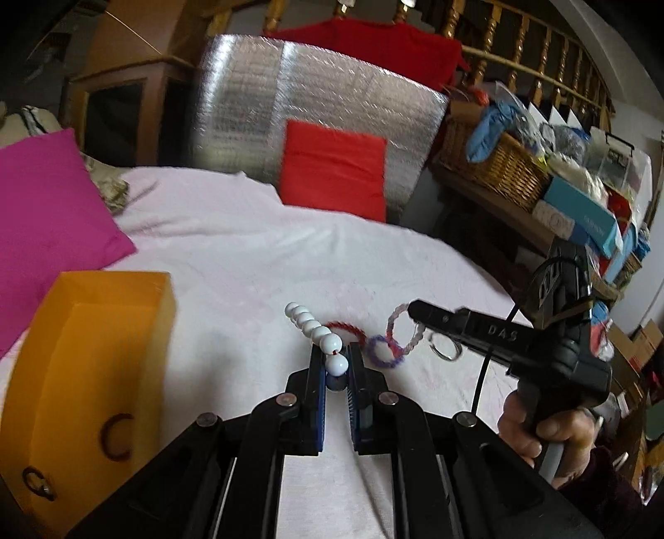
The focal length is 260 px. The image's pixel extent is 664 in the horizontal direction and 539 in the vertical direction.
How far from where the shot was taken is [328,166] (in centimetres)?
82.9

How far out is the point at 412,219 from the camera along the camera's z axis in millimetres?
1201

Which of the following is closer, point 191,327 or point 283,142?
point 191,327

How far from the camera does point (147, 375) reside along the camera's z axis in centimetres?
17.6

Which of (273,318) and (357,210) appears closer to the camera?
(273,318)

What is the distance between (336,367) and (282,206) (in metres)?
0.593

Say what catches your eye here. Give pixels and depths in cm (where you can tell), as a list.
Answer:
- white bead bracelet [315,328]
- pink cushion [45,224]
- wicker basket [498,166]: 64.5 cm
- orange box [86,386]
- red cushion [334,168]: 83.3 cm

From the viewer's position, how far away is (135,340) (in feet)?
0.796

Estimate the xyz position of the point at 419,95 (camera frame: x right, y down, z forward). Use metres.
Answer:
(0.363, -0.784, 0.792)

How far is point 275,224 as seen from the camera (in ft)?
1.902

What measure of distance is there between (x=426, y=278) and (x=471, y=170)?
48.9 centimetres

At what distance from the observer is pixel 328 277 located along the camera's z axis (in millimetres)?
461

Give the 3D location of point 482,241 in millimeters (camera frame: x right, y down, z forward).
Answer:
(711, -204, 1035)

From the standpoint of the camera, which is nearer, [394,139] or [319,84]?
[319,84]

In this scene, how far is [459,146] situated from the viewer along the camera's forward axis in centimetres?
73.6

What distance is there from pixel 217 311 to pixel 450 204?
3.996ft

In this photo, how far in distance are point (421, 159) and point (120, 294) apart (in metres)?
1.160

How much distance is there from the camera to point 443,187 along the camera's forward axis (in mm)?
1109
